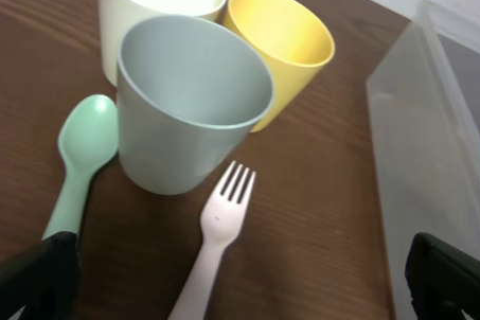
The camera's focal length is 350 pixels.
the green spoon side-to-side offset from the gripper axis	left 4 in
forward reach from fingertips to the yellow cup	8 in
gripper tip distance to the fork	5 in
